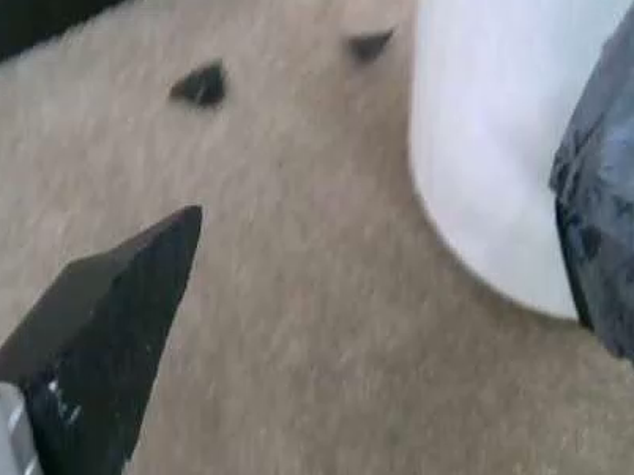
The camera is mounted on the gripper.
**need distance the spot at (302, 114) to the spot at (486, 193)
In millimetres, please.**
About 171 mm.

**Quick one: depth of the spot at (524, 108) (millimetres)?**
About 251 mm.

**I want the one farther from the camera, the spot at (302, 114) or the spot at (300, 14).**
The spot at (300, 14).

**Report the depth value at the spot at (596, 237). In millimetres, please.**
About 97 mm.

